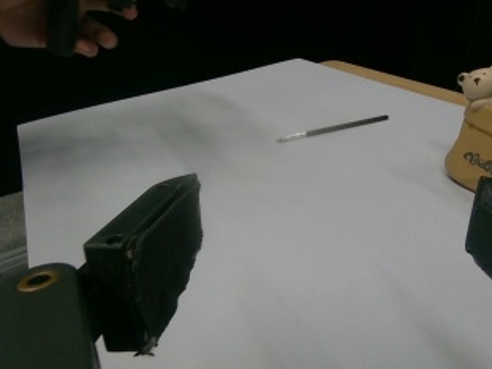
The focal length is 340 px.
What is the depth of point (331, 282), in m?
0.229
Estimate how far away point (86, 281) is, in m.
0.065
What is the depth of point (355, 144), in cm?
38.8
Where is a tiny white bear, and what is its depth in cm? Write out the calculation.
Pixel: (481, 83)
Edge pixels: (481, 68), (483, 104)
Size in the image = sqrt((483 - 481)^2 + (104 - 68)^2) = 36 px
Physical size: about 2.8 cm
Depth = focal length * physical size / size in the image = 340 * 2.8 / 36 = 26.4 cm
